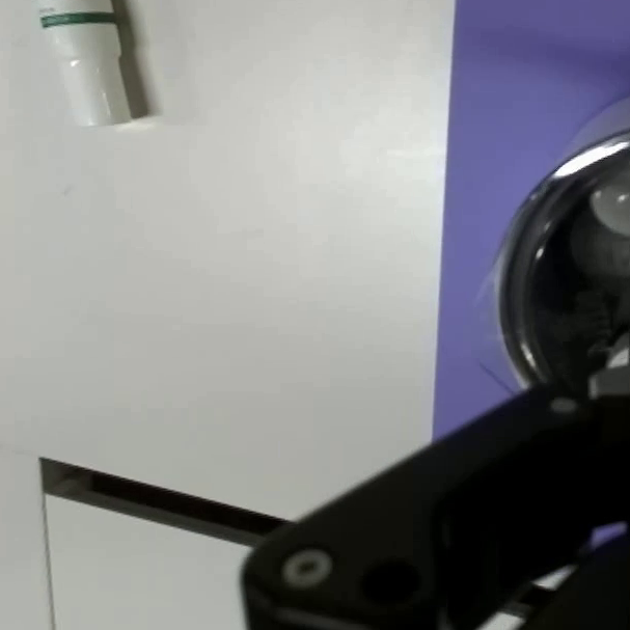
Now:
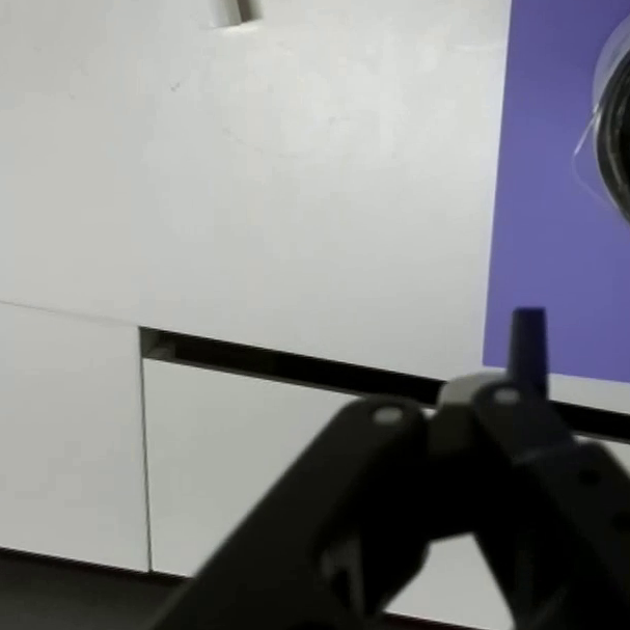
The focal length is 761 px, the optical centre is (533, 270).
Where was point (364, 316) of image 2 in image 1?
[289, 461]
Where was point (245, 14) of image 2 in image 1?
[138, 108]
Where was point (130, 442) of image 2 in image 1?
[34, 586]
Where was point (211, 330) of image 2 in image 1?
[117, 467]
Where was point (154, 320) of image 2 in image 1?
[54, 452]
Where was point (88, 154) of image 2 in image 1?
out of view
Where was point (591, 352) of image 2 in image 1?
hidden
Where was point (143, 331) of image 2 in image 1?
[44, 462]
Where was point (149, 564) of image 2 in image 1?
out of view
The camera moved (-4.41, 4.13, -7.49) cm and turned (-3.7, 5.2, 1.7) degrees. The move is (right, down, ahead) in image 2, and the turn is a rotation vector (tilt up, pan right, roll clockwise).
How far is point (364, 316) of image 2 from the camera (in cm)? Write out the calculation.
In image 1: (289, 461)
Lens distortion: small
Corrected for the turn = (289, 461) rotated by (3.7, -5.2, -1.7) degrees = (220, 423)
Parallax in x = 220 − 364 = -144 px
Pixels from centre = 220 − 533 = -313 px
Depth = (focal length × move right − pixels from centre × move ahead) ÷ parallax = (761 × (-4.41) − (-313) × (-7.49)) ÷ (-144) = (-3356.01 − 2344.37) ÷ (-144) = -5700.38 ÷ (-144) = 39.6 cm
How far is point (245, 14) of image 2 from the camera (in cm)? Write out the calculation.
In image 1: (138, 108)
Lens distortion: small
Corrected for the turn = (138, 108) rotated by (3.7, -5.2, -1.7) degrees = (32, 59)
Parallax in x = 32 − 245 = -213 px
Pixels from centre = 32 − 533 = -501 px
Depth = (focal length × move right − pixels from centre × move ahead) ÷ parallax = (761 × (-4.41) − (-501) × (-7.49)) ÷ (-213) = (-3356.01 − 3752.49) ÷ (-213) = -7108.5 ÷ (-213) = 33.4 cm
